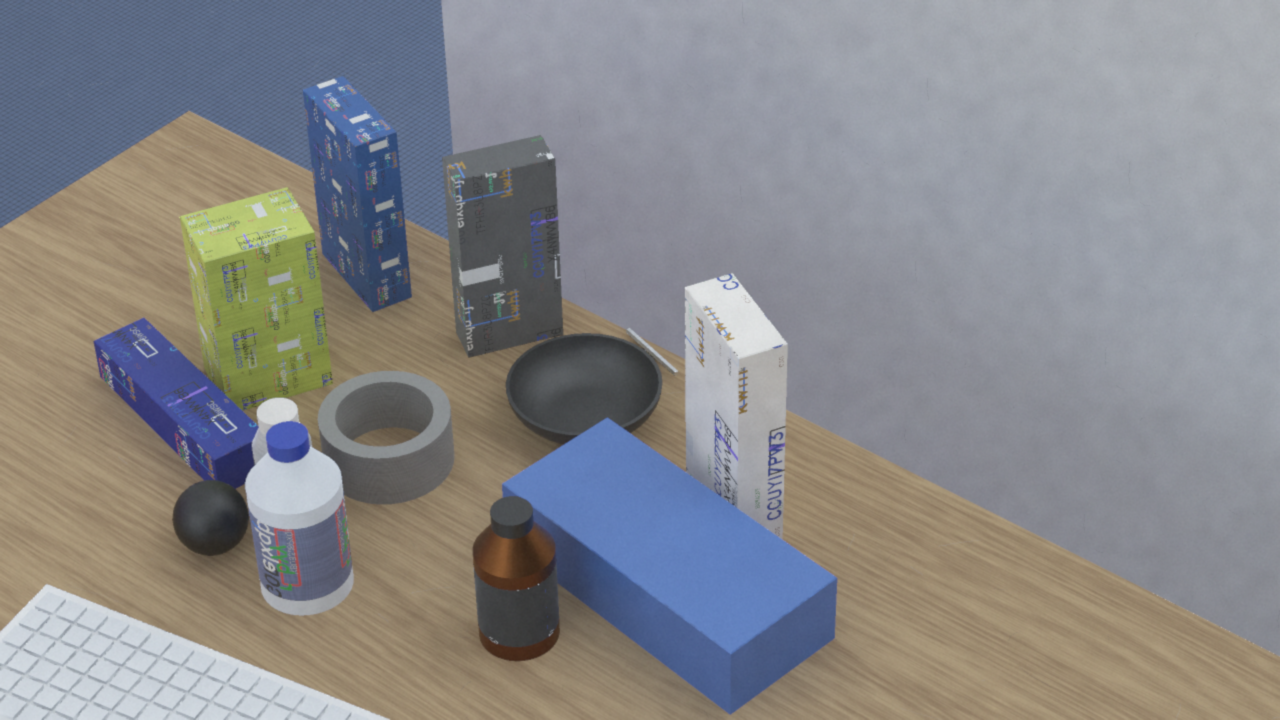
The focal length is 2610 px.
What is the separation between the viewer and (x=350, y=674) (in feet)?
6.13

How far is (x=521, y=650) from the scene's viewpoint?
6.134ft

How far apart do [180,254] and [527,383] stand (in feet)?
1.20

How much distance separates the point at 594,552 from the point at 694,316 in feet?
0.61

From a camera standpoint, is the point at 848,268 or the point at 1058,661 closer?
the point at 1058,661

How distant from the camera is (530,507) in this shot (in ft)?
5.98

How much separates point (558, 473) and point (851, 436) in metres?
0.73

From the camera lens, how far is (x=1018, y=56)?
87.03 inches

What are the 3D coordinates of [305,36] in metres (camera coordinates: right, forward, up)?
(-0.479, 3.735, 0.463)

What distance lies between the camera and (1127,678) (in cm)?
185.4

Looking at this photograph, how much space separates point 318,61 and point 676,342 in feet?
3.80

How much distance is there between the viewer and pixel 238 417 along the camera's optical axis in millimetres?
2026

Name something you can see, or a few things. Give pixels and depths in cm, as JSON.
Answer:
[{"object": "bottle", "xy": [299, 524], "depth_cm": 185.7}, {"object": "box", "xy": [504, 245], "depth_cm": 207.7}]

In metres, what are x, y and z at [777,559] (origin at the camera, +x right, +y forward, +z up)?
(0.098, 1.862, -0.142)

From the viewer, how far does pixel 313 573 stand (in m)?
1.89

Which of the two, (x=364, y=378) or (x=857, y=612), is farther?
(x=364, y=378)

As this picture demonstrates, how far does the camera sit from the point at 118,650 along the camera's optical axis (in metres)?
1.87

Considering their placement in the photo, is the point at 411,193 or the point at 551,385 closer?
the point at 551,385
